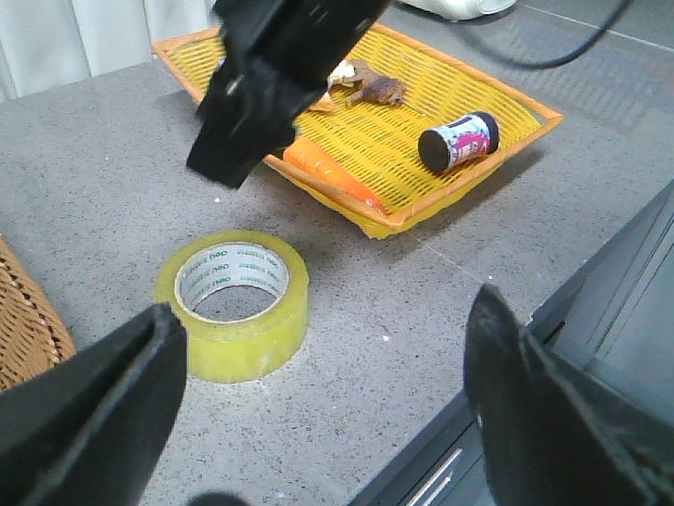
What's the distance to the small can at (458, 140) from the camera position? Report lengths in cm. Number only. 54.1
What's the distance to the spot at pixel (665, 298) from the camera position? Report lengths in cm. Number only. 112.4
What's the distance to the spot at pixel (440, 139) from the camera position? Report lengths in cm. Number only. 53.8
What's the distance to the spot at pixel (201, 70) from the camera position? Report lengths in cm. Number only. 62.8
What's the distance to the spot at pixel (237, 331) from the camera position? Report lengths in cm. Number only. 35.8
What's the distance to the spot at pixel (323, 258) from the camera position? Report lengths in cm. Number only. 47.9
